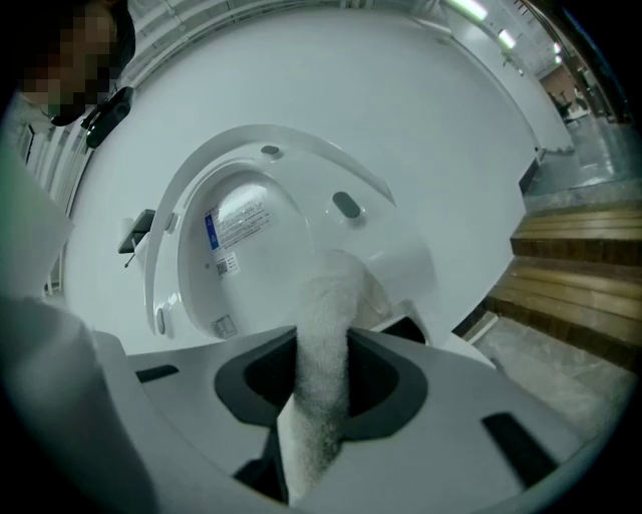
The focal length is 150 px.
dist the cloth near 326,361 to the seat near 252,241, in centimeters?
About 23.1 cm
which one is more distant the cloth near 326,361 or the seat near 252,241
The seat
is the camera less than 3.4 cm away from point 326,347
Nope
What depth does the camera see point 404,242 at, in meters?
About 0.151 m
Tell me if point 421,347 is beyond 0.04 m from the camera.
Yep
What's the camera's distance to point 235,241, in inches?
About 10.0 in
